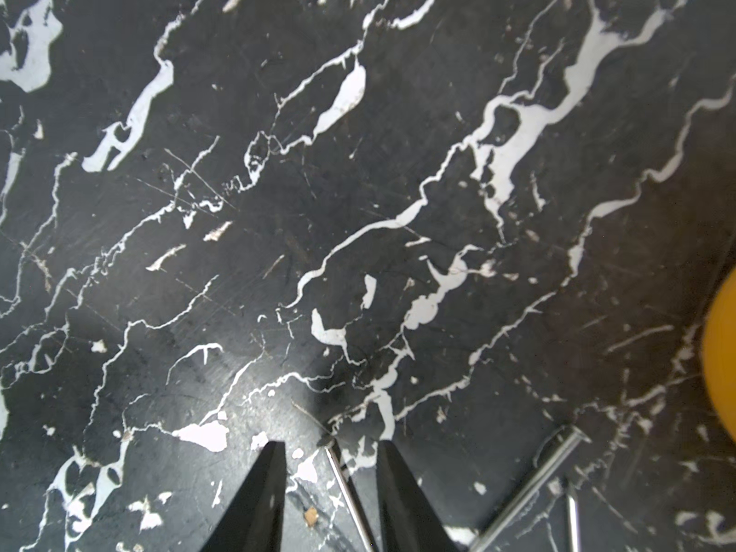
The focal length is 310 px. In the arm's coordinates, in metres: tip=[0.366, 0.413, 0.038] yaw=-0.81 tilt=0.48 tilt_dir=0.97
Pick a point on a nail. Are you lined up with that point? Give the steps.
Nail: pixel (346, 488)
Where the gripper would land: (338, 422)
Error right in the image ≈ 0.003 m
Error up in the image ≈ -0.023 m
Image right, in the arm's axes = (cos(yaw), sin(yaw)) = (cos(-0.81), sin(-0.81)) = (0.689, -0.724)
Image up, in the arm's axes = (-sin(yaw), cos(yaw)) = (0.724, 0.689)
Move = error right × image right + error up × image up = 0.003 × (0.689, -0.724) + (-0.023) × (0.724, 0.689) = (-0.015, -0.018) m
New position = tip + move = (0.366, 0.413) + (-0.015, -0.018) = (0.351, 0.395) m
Distance to move = √((-0.015)² + (-0.018)²) = 0.023 m
Lined up (within 0.02 m)? 0.023 ≥ 0.02, so no
